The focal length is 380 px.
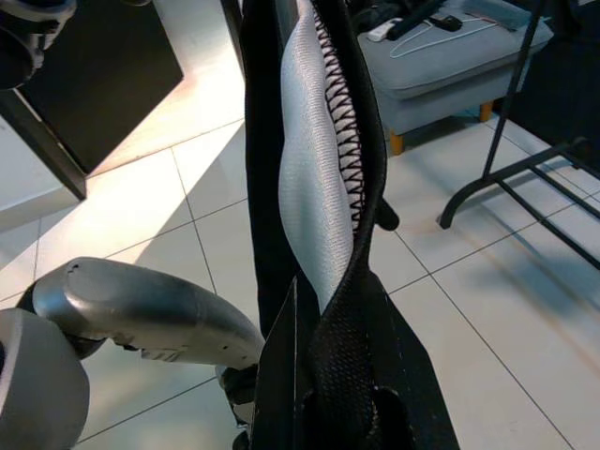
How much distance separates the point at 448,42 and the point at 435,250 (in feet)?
1.876

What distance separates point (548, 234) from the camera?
978 millimetres

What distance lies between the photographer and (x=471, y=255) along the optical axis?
977mm

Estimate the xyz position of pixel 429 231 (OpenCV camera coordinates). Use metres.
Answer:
(0.356, 0.034, 1.049)

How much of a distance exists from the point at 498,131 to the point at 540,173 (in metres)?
0.355

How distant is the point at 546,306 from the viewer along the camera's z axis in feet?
2.838

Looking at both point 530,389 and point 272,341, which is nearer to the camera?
point 272,341

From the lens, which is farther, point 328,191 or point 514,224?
point 514,224

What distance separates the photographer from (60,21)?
0.270 meters

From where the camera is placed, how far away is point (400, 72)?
1003 mm

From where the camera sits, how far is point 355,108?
0.084 metres

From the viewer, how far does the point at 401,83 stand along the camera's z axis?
3.258ft

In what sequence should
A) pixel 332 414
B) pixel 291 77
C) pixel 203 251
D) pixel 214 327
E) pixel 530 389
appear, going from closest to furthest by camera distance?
pixel 332 414 < pixel 291 77 < pixel 214 327 < pixel 530 389 < pixel 203 251

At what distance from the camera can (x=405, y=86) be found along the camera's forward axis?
99.3 centimetres

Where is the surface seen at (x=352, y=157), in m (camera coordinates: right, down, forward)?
(0.011, -0.013, 0.078)

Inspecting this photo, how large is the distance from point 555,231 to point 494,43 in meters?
0.520

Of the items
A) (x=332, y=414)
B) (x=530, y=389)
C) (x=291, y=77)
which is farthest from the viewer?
(x=530, y=389)

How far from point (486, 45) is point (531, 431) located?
92.2 centimetres

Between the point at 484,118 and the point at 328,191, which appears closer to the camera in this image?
the point at 328,191

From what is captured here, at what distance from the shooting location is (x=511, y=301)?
88.4cm

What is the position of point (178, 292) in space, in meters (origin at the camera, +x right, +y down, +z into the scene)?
(-0.135, 0.080, 0.414)

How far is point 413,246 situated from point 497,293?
232 millimetres
